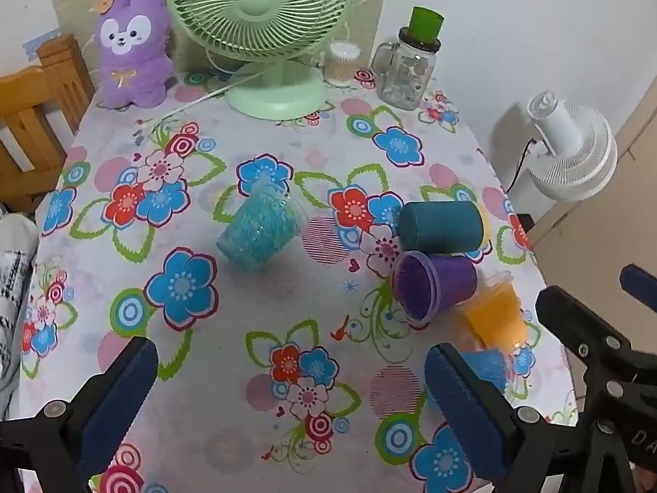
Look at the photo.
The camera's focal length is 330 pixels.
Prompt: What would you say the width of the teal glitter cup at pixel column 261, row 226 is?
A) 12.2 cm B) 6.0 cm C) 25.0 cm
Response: B)

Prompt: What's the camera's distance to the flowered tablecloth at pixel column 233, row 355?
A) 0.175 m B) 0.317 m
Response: B)

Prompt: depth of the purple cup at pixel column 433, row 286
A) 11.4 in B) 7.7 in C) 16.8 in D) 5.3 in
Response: A)

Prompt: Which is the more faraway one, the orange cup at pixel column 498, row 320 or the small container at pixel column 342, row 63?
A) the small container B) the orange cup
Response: A)

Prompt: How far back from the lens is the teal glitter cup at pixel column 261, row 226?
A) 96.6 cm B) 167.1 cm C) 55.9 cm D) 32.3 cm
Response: D)

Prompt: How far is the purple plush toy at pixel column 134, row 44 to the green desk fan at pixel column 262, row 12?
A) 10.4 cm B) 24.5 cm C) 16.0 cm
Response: B)

